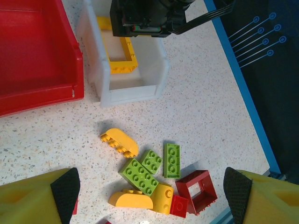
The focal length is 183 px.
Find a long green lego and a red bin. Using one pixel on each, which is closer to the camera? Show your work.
Long green lego: pixel (171, 160), depth ≈ 35.4 cm
Red bin: pixel (32, 56), depth ≈ 27.8 cm
Comparison: 27.8 < 35.4
Answer: red bin
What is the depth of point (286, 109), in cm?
52.5
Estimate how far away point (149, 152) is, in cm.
31.9
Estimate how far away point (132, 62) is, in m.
0.334
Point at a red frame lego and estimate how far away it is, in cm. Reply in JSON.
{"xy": [196, 190], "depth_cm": 37.2}
